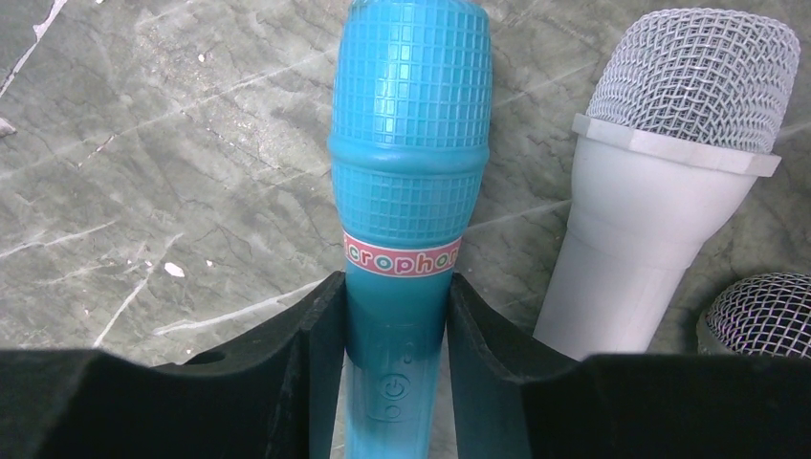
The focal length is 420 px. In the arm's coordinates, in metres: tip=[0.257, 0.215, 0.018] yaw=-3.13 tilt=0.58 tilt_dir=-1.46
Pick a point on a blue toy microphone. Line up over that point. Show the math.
Blue toy microphone: pixel (409, 142)
Where the gripper would land: (396, 279)
Offset right in the picture ≈ 0.009 m
Offset up in the picture ≈ 0.052 m
Picture right, in the arm's axes = (cos(yaw), sin(yaw)) = (cos(-3.13), sin(-3.13)) = (-1.000, -0.012)
Picture up, in the arm's axes = (-sin(yaw), cos(yaw)) = (0.012, -1.000)
Move = offset right × picture right + offset up × picture up = 0.009 × (-1.000, -0.012) + 0.052 × (0.012, -1.000) = (-0.008, -0.052) m
Target = tip + move = (0.257, 0.215) + (-0.008, -0.052) = (0.249, 0.163) m
Distance to move = √((-0.008)² + (-0.052)²) = 0.053 m
Lined up already (within 0.02 m)? 0.053 ≥ 0.02, so no
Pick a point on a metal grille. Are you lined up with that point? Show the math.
Metal grille: pixel (760, 316)
Where the gripper would land: (396, 279)
Offset right in the picture ≈ 0.116 m
Offset up in the picture ≈ -0.003 m
Picture right, in the arm's axes = (cos(yaw), sin(yaw)) = (cos(-3.13), sin(-3.13)) = (-1.000, -0.012)
Picture up, in the arm's axes = (-sin(yaw), cos(yaw)) = (0.012, -1.000)
Move = offset right × picture right + offset up × picture up = 0.116 × (-1.000, -0.012) + (-0.003) × (0.012, -1.000) = (-0.116, 0.002) m
Target = tip + move = (0.257, 0.215) + (-0.116, 0.002) = (0.141, 0.217) m
Distance to move = √((-0.116)² + 0.002²) = 0.116 m
Lined up (within 0.02 m)? 0.116 ≥ 0.02, so no
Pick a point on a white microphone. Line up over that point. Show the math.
White microphone: pixel (660, 192)
Where the gripper would land: (396, 279)
Offset right in the picture ≈ 0.070 m
Offset up in the picture ≈ 0.039 m
Picture right, in the arm's axes = (cos(yaw), sin(yaw)) = (cos(-3.13), sin(-3.13)) = (-1.000, -0.012)
Picture up, in the arm's axes = (-sin(yaw), cos(yaw)) = (0.012, -1.000)
Move = offset right × picture right + offset up × picture up = 0.070 × (-1.000, -0.012) + 0.039 × (0.012, -1.000) = (-0.070, -0.040) m
Target = tip + move = (0.257, 0.215) + (-0.070, -0.040) = (0.187, 0.175) m
Distance to move = √((-0.070)² + (-0.040)²) = 0.081 m
Lined up already (within 0.02 m)? 0.081 ≥ 0.02, so no
